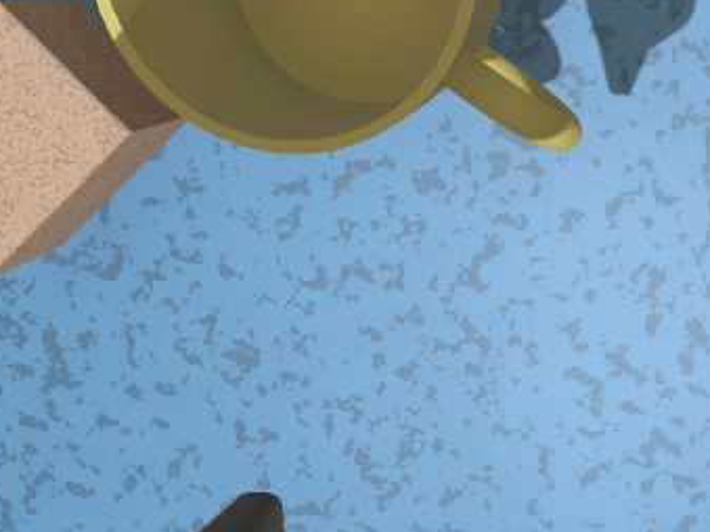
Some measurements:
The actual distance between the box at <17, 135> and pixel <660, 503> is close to 23.4 cm.
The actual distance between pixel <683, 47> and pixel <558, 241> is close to 7.4 cm.
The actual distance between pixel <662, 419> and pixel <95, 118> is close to 20.1 cm.
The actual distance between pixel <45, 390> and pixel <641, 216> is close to 21.4 cm.
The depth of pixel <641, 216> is 30.6 cm.
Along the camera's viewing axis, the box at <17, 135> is 28.8 cm out.
